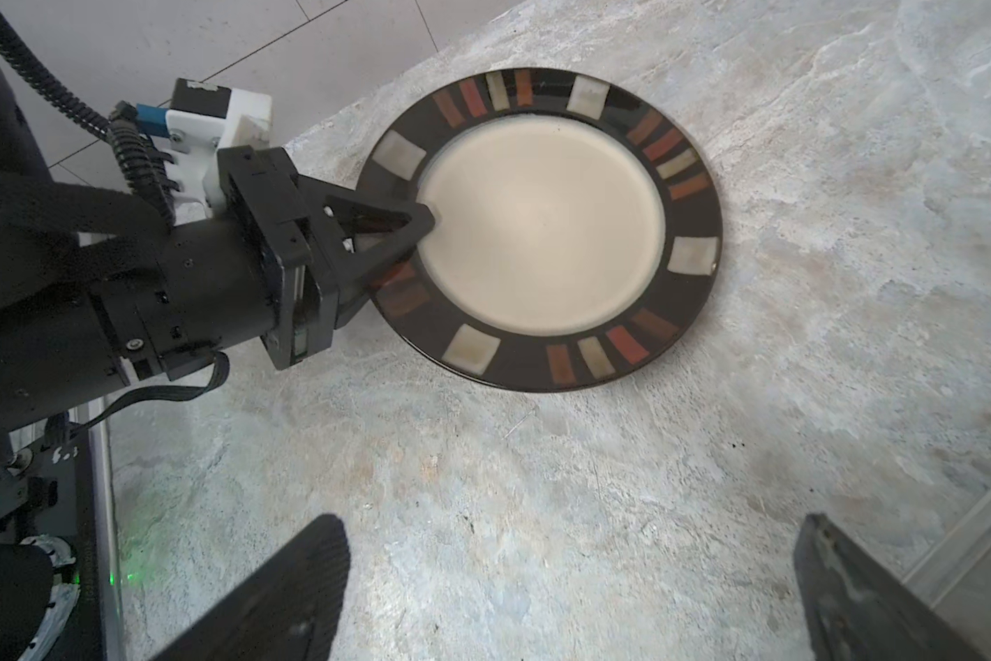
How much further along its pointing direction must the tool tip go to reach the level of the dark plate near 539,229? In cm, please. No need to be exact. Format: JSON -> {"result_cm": 22}
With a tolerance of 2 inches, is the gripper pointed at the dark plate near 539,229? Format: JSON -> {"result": true}
